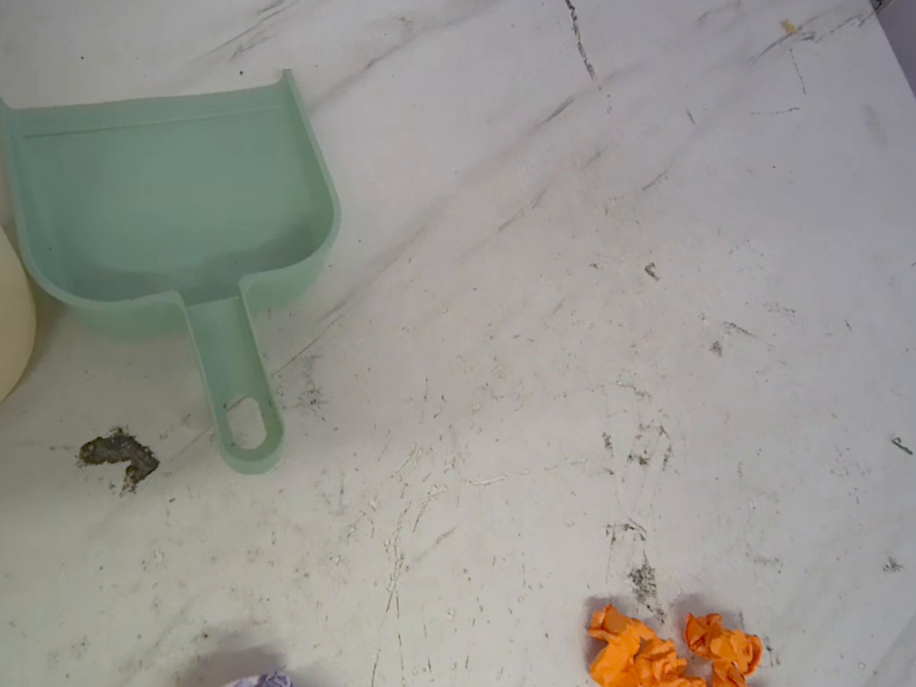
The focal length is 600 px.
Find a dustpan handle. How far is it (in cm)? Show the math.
Position in the image: (231, 361)
Endpoints: (217, 300), (261, 472)
Apparent span = √((261 - 217)² + (472 - 300)²) = 178 px
Actual span ≈ 7.3 cm
Distance from the camera = focal length × actual span / apparent span = 600 × 7.3 / 178 = 24.6 cm
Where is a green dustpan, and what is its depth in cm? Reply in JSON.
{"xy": [178, 206], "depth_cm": 29.9}
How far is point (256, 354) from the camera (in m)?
0.25
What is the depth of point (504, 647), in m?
0.27
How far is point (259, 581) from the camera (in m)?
0.26
